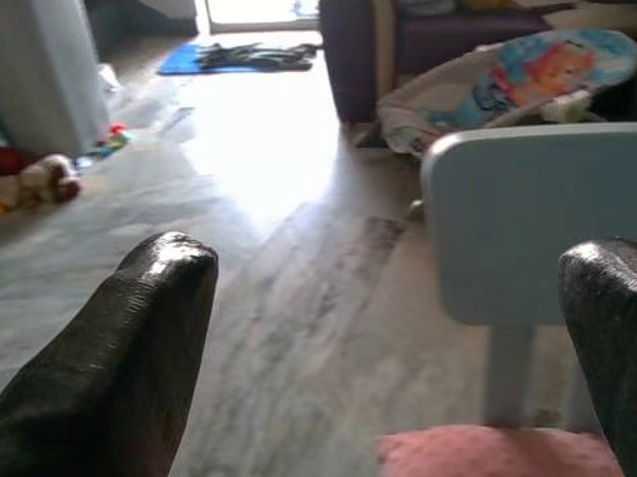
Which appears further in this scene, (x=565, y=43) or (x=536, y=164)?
(x=565, y=43)

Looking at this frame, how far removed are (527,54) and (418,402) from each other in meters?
1.02

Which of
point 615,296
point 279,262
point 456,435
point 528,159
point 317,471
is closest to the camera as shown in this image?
point 615,296

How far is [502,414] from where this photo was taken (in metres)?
0.54

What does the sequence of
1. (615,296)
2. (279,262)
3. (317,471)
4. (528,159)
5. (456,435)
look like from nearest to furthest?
(615,296) → (528,159) → (456,435) → (317,471) → (279,262)

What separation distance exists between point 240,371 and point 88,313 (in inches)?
39.85

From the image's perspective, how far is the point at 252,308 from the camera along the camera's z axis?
1179 millimetres

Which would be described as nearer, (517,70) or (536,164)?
(536,164)

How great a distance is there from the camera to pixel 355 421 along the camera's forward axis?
943 millimetres

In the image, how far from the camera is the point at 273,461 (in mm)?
902

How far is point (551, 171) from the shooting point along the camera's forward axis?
0.42 m

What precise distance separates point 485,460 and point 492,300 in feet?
0.50

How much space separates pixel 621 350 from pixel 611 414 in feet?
0.04

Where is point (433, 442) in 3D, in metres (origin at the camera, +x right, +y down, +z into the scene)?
(0.115, 0.204, 0.532)

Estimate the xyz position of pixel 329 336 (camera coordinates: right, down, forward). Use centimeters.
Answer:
(2.4, 19.9, 109.9)

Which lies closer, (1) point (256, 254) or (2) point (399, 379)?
(2) point (399, 379)

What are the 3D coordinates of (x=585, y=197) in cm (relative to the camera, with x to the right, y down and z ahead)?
(21.9, -3.4, 42.7)

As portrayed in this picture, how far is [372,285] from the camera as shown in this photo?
1204 millimetres

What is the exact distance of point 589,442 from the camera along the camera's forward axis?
504 mm

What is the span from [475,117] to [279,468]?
1.01 meters

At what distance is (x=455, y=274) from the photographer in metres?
0.47

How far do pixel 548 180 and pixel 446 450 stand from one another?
0.905ft

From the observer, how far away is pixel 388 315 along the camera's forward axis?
113.1 cm
